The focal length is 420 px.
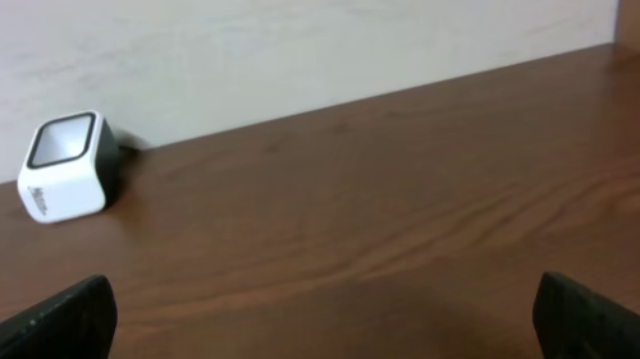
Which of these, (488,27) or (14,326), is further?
(488,27)

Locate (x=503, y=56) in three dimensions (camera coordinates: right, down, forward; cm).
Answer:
(26.4, -17.7, 58.8)

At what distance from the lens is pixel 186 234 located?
407 mm

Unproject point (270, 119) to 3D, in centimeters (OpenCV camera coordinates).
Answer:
(-7.1, -8.7, 59.5)

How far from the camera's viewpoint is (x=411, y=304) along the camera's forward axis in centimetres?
28.9

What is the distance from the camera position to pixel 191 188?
0.480 m

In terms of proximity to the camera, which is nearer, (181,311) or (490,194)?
(181,311)

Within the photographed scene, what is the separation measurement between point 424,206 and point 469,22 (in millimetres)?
320

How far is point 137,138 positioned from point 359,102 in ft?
1.041

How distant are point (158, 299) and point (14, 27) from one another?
39.6cm

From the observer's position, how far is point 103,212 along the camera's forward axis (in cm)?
47.2

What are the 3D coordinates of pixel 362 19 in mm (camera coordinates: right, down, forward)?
(56, -210, 536)

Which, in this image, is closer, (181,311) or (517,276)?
(517,276)

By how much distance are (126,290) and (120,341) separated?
0.055m

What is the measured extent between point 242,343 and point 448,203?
206mm

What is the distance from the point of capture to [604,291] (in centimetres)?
26.7

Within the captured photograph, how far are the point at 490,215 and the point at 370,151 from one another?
0.164 metres

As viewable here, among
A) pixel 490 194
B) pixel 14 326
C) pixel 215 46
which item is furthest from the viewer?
pixel 215 46

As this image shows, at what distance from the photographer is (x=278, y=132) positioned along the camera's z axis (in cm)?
55.6

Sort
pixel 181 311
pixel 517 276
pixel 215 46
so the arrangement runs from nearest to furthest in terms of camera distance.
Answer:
pixel 517 276 < pixel 181 311 < pixel 215 46

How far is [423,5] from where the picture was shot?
1.759ft

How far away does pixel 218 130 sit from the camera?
0.594 meters

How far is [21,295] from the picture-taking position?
14.90 inches
